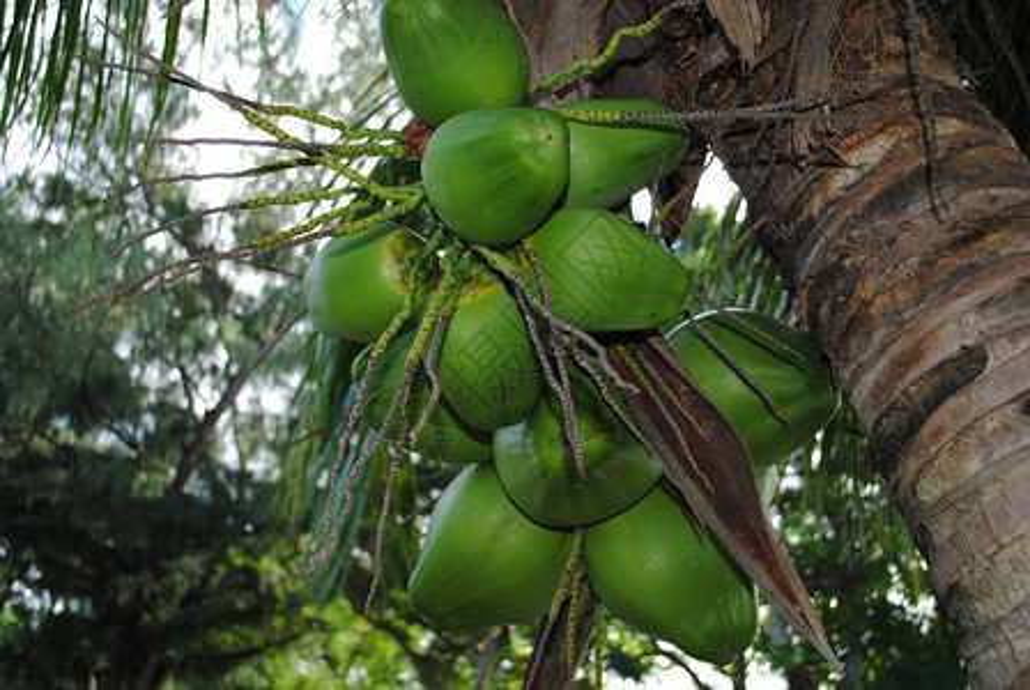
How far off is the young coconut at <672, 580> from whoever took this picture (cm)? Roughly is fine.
The young coconut at <672, 580> sits about 196 cm away.
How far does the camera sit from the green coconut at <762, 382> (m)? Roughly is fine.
It's roughly 2.02 m from the lens.
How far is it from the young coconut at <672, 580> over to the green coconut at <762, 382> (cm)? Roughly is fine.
It's about 26 cm.
